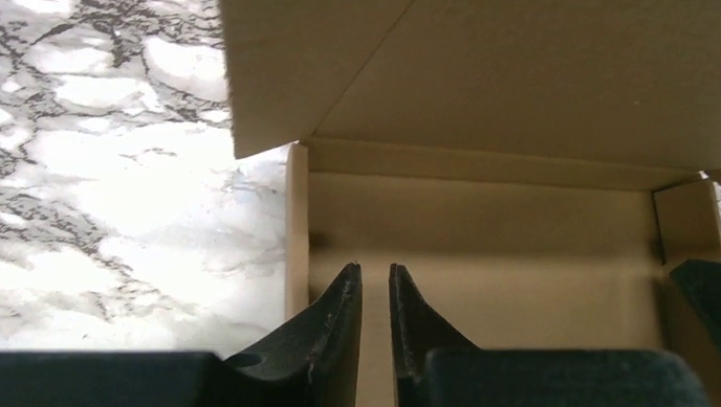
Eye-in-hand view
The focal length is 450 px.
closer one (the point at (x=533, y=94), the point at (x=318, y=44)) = point at (x=318, y=44)
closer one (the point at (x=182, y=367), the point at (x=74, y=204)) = point at (x=182, y=367)
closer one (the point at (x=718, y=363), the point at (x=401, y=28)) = point at (x=401, y=28)
